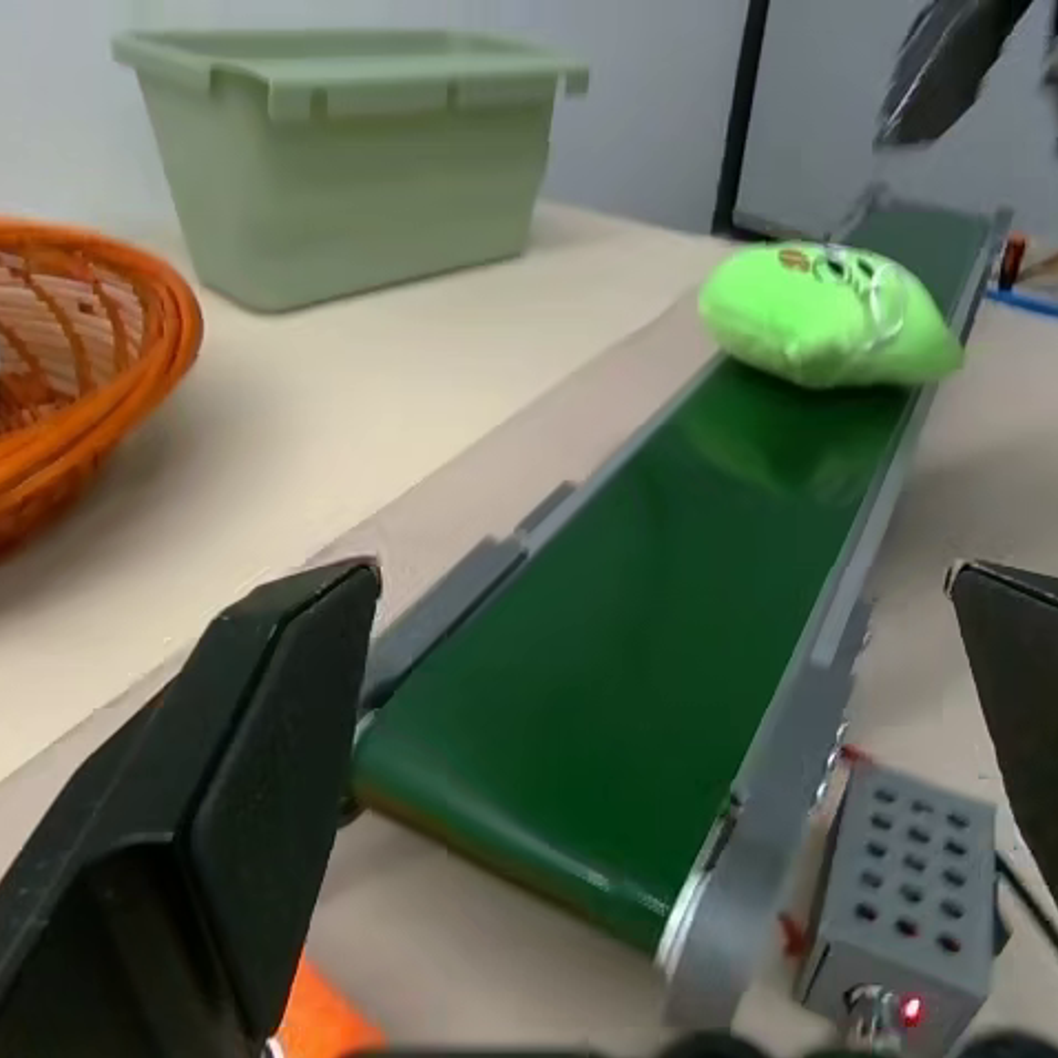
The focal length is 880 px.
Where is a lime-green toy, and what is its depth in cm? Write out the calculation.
Pixel: (831, 315)
Edges: (702, 315), (948, 315)
Size in the image = 948 - 702 = 246 px
Actual size ≈ 9.3 cm
Depth = focal length · actual size / size in the image = 880 · 9.3 / 246 = 33.3 cm
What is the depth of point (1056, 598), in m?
0.082
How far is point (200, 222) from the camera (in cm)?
53.7
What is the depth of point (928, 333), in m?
0.322
